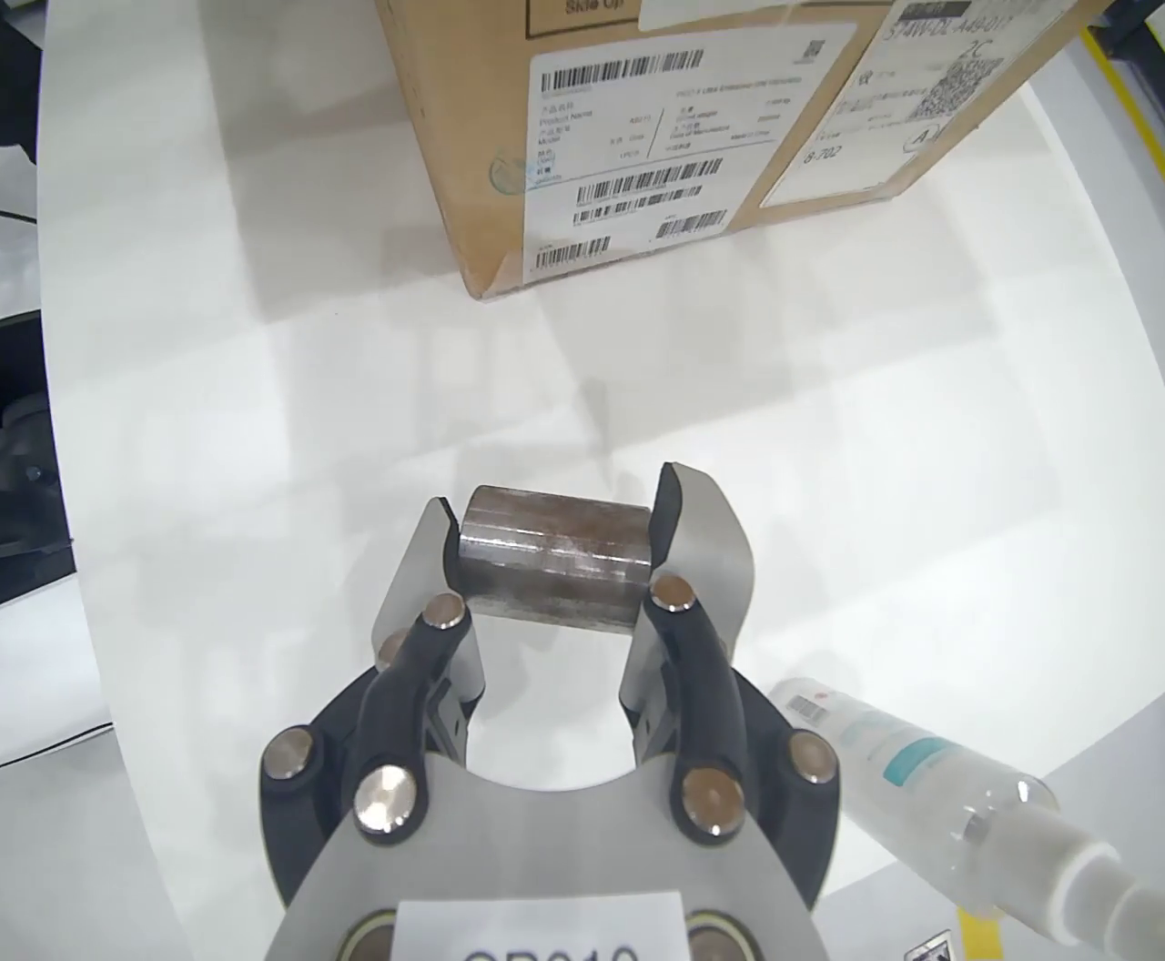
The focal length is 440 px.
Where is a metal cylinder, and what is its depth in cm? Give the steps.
Position in the image: (572, 561)
Opposite edges: (545, 623), (563, 497)
Size in pixels = √((563 - 545)² + (623 - 497)²) = 127 px
Real size ≈ 3.3 cm
Depth = focal length × real size / size in pixels = 440 × 3.3 / 127 = 11.4 cm
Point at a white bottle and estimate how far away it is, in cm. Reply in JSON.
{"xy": [980, 829], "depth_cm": 10.0}
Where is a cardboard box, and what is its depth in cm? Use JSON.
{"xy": [580, 138], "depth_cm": 12.7}
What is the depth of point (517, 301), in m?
0.199
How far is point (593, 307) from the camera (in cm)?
20.1
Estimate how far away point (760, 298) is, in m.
0.207
